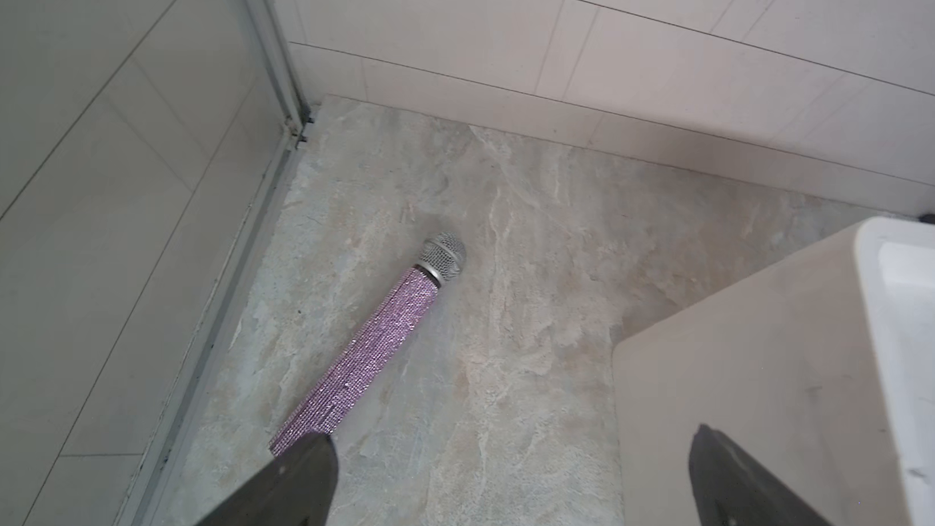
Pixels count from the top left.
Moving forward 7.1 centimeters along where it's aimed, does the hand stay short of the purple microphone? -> yes
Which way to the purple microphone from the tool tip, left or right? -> left
